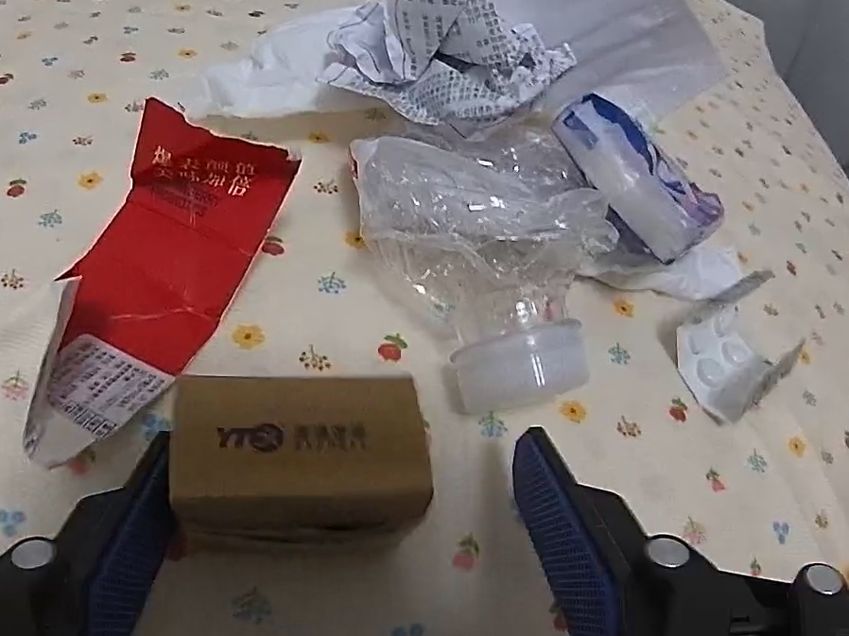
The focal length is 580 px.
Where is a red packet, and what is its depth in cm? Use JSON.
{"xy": [166, 267], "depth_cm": 15.3}
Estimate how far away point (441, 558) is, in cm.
11.7
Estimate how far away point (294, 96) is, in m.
0.18
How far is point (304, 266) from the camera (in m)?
0.16
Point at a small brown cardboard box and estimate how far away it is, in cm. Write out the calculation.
Pixel: (292, 463)
Edges: (169, 462), (429, 463)
Size in the image = √((429 - 169)² + (463 - 462)²) = 260 px
Physical size ≈ 4.5 cm
Depth = focal length · physical size / size in the image = 580 · 4.5 / 260 = 10.0 cm
